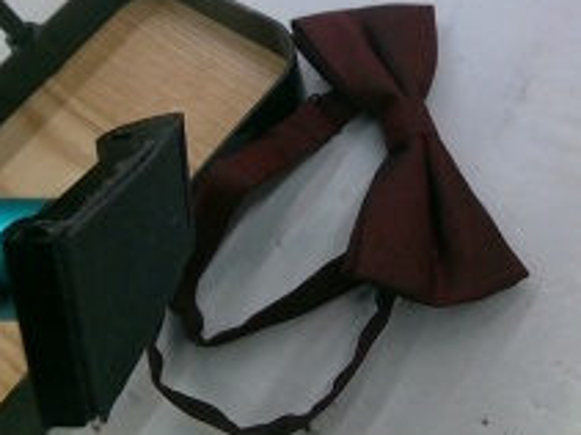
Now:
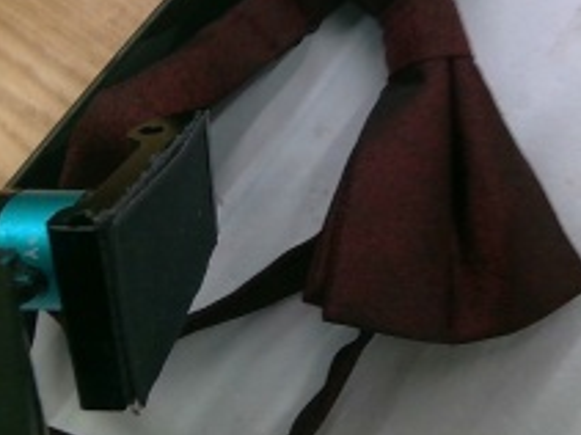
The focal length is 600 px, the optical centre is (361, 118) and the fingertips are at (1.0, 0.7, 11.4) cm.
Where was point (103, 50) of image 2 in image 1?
[203, 149]
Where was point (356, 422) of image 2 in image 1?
[377, 385]
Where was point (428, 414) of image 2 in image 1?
[426, 375]
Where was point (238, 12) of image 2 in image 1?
[291, 119]
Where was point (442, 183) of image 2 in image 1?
[423, 207]
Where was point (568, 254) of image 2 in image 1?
[510, 256]
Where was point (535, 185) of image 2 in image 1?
[484, 212]
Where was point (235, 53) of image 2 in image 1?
[290, 143]
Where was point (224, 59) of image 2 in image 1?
[283, 146]
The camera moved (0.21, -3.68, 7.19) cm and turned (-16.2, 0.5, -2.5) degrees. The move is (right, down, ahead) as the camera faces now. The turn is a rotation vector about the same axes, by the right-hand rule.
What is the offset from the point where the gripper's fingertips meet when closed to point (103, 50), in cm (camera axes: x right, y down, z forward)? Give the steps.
Same point in image 1: (203, 149)
Lens distortion: small
Without the rotation = (203, 149) rotated by (16.2, -0.5, 2.5) degrees = (195, -31)
Disparity in x = 195 - 103 = 92 px
Pixels from centre = 195 - 361 = -166 px
Depth = (focal length * move right - pixels from centre * move ahead) / disparity = (600 * 0.21 - (-166) * 7.19) / 92 = (126 - (-1193.54)) / 92 = 1319.54 / 92 = 14.3 cm
Right of the camera = (x - centre x) * depth / focal length = (103 - 361) * 14.3 / 600 = -6.1 cm
Down from the camera = (y - centre y) * depth / focal length = (50 - 118) * 14.3 / 600 = -1.6 cm
Offset = (right, down, depth) - fingertips = (-6.1, -1.6, 14.3) - (1.0, 0.7, 11.4) = (-7.1, -2.3, 2.9) cm
Would closing now pinch that exact spot? no
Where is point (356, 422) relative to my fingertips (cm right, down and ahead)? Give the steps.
Same point in image 1: (377, 385)
Lens distortion: small
Without the rotation = (377, 385) rotated by (16.2, -0.5, 2.5) degrees = (363, 200)
Disparity in y = 200 - 422 = -222 px
Pixels from centre = 200 - 118 = 82 px
Depth = (focal length * move down - pixels from centre * move ahead) / disparity = (600 * (-3.68) - 82 * 7.19) / (-222) = (-2208 - 589.58) / (-222) = -2797.58 / (-222) = 12.6 cm
Right of the camera = (x - centre x) * depth / focal length = (356 - 361) * 12.6 / 600 = -0.1 cm
Down from the camera = (y - centre y) * depth / focal length = (422 - 118) * 12.6 / 600 = 6.4 cm
Offset = (right, down, depth) - fingertips = (-0.1, 6.4, 12.6) - (1.0, 0.7, 11.4) = (-1.1, 5.7, 1.2) cm
Would closing now pinch that exact spot? no
